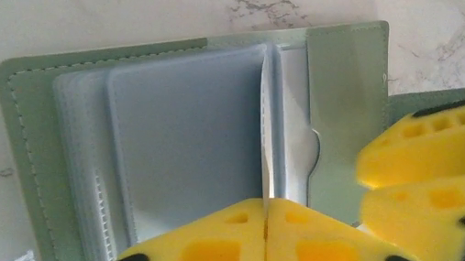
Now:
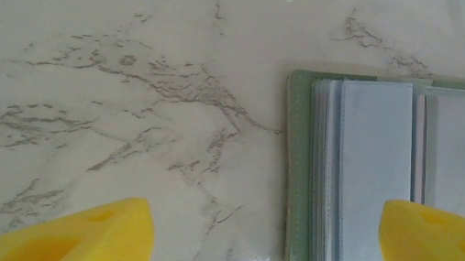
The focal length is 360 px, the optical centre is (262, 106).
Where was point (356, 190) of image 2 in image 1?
hidden
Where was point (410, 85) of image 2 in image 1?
[259, 49]
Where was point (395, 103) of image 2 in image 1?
[234, 84]
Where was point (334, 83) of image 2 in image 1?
[91, 78]
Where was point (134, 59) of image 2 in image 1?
out of view
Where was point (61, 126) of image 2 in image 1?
out of view
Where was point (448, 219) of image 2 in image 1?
on the gripper
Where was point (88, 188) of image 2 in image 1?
out of view
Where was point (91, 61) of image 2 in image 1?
out of view
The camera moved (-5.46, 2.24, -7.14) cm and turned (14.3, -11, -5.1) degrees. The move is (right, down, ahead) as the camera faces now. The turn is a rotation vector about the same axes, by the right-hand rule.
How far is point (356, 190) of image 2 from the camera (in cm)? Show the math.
In image 1: hidden, so can't triangulate
Depth by eye ≈ 16.4 cm
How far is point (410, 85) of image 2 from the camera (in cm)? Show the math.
In image 1: (259, 49)
Lens distortion: small
With the camera's turn undone = (259, 49) rotated by (-14.3, 11, 5.1) degrees = (330, 142)
Disparity in x = 330 − 410 = -80 px
Pixels from centre = 330 − 262 = 68 px
Depth = (focal length × move right − pixels from centre × move ahead) / disparity = (360 × (-5.46) − 68 × (-7.14)) / (-80) = (-1965.6 − (-485.52)) / (-80) = -1480.08 / (-80) = 18.5 cm
